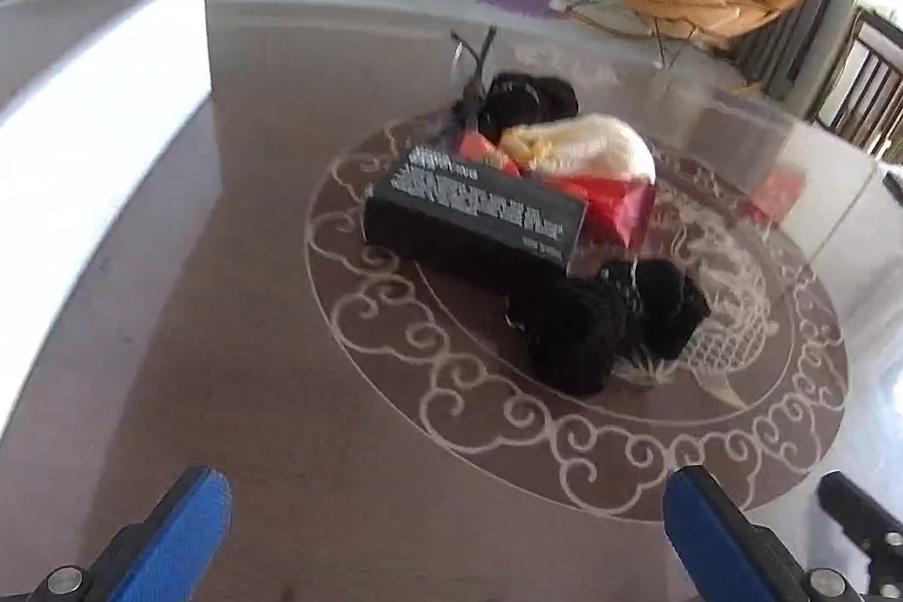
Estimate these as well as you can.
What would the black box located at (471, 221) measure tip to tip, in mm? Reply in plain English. Around 103mm long.
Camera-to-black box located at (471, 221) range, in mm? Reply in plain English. It's 247mm away.
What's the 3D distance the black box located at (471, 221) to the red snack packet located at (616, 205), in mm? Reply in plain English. ~96mm
